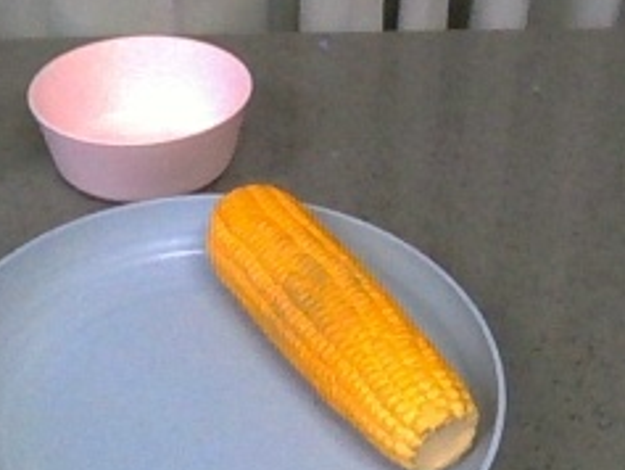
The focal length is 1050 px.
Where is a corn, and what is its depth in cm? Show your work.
Pixel: (315, 297)
Opposite edges: (297, 369), (384, 289)
Size in pixels = √((384 − 297)² + (369 − 289)²) = 118 px
Physical size ≈ 4.7 cm
Distance from the camera = focal length × physical size / size in pixels = 1050 × 4.7 / 118 = 41.8 cm
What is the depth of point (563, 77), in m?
0.694
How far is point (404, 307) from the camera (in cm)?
44.9
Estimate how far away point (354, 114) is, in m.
0.646
